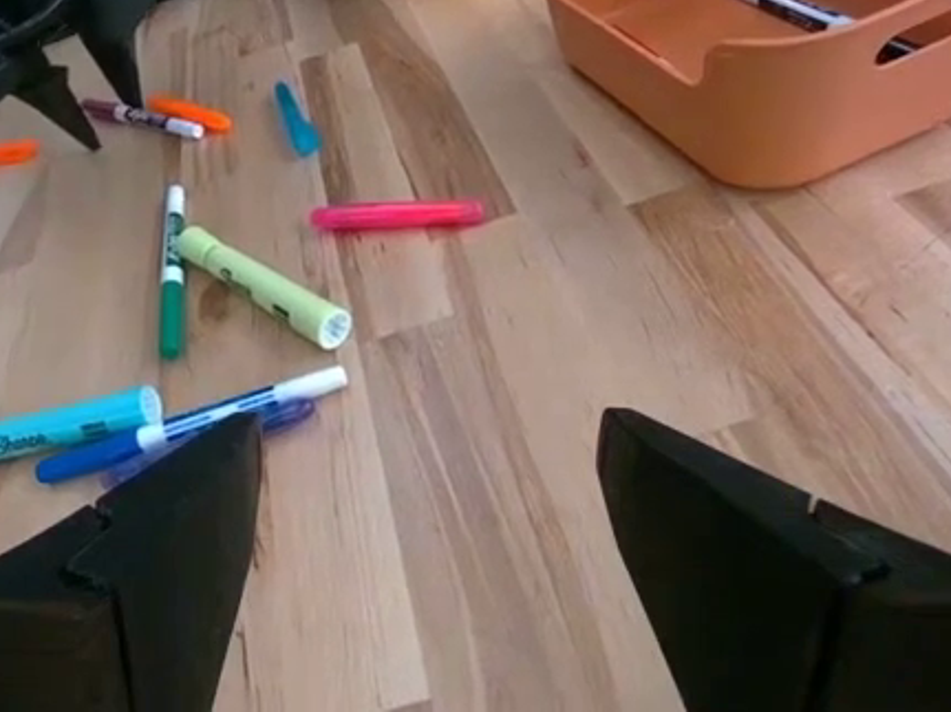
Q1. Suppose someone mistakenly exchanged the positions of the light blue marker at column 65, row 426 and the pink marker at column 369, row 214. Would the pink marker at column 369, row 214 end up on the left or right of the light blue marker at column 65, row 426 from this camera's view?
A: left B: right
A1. A

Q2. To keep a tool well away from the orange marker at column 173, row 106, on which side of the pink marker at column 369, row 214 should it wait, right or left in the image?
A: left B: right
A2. B

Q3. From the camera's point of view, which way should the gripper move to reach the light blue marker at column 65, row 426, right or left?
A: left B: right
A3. A

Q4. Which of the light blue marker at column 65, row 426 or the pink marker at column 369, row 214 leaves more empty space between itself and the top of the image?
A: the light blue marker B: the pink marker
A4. A

